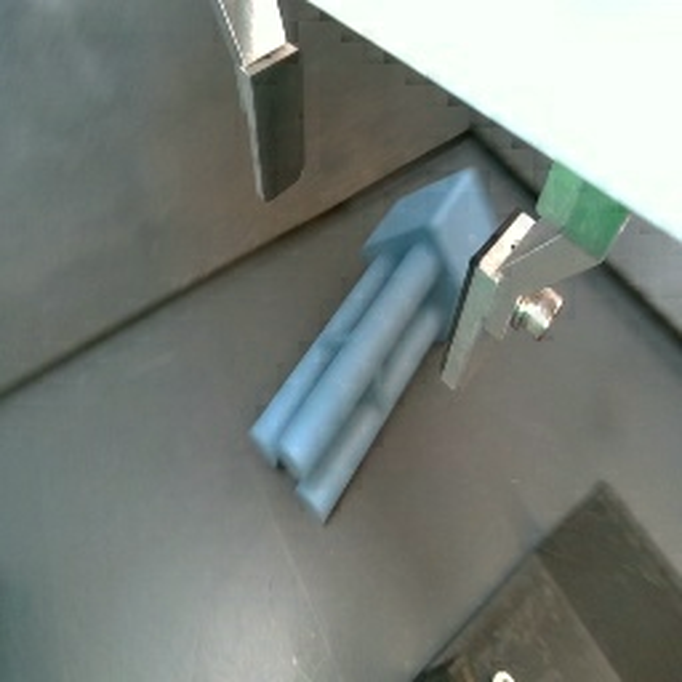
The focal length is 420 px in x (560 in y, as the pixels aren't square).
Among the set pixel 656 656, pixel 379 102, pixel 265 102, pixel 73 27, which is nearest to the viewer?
pixel 265 102

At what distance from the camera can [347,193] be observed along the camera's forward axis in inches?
11.95

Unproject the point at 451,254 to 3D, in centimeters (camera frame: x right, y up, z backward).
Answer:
(6.1, 3.5, -21.6)

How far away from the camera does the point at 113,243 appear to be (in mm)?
249

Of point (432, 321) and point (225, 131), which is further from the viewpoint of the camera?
point (225, 131)

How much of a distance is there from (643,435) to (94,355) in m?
0.32

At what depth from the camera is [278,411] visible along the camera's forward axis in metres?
0.21

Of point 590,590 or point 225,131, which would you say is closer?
point 590,590

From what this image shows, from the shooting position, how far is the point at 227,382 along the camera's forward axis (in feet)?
0.81

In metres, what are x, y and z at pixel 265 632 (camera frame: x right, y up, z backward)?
(-0.031, -0.100, -0.191)

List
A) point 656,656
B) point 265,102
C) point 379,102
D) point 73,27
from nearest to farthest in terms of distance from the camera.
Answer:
point 265,102 → point 656,656 → point 73,27 → point 379,102

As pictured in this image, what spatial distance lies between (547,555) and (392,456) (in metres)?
0.08

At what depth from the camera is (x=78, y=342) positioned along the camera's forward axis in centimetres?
24.8

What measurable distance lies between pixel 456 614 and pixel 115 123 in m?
0.27

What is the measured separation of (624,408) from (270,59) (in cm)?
23.8

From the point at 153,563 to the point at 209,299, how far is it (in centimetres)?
12.5

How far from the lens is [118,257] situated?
25.1 centimetres

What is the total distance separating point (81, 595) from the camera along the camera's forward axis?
19.7 centimetres

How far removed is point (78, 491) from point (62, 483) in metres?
0.01

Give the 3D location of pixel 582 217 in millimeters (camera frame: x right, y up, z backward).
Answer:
(55, 21, -91)

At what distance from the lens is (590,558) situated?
0.18 m

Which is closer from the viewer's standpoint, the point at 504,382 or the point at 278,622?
the point at 278,622

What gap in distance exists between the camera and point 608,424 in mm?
236
